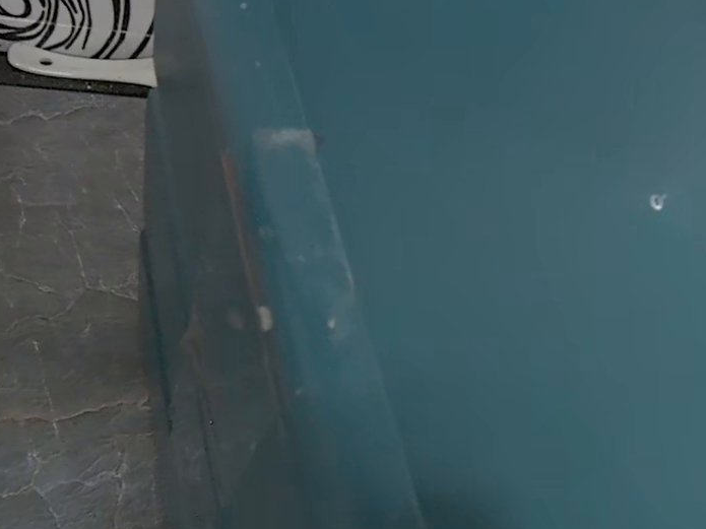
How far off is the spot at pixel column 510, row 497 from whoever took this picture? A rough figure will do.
4in.
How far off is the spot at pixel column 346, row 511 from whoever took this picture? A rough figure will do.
4in.
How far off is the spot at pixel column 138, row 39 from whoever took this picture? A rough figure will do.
17in.
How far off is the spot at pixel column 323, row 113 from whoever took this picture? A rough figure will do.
5in.
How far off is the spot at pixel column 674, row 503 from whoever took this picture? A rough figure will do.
4in.
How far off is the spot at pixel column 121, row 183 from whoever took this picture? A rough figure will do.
15in.
